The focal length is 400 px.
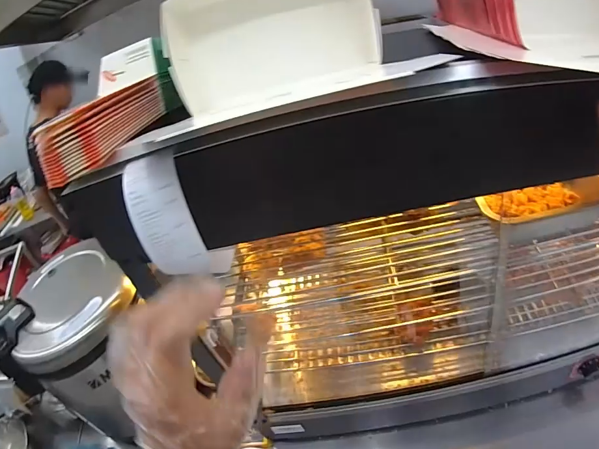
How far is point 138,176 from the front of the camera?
345 mm

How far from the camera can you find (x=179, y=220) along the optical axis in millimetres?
344

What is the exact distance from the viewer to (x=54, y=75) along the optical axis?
4.929 ft

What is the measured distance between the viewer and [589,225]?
49.9cm

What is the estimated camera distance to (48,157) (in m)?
0.34

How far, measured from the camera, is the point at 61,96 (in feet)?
5.29

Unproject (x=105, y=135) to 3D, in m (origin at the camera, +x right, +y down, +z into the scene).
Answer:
(-0.188, -0.084, 0.344)

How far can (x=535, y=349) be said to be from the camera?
0.69 meters

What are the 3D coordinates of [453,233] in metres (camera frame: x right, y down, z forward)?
(0.254, 0.014, 0.632)

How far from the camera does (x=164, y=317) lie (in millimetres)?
209

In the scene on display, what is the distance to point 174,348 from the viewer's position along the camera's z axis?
0.21 metres

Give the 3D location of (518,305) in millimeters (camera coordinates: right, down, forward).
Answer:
(414, 156, 668)

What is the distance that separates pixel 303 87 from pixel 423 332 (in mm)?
519
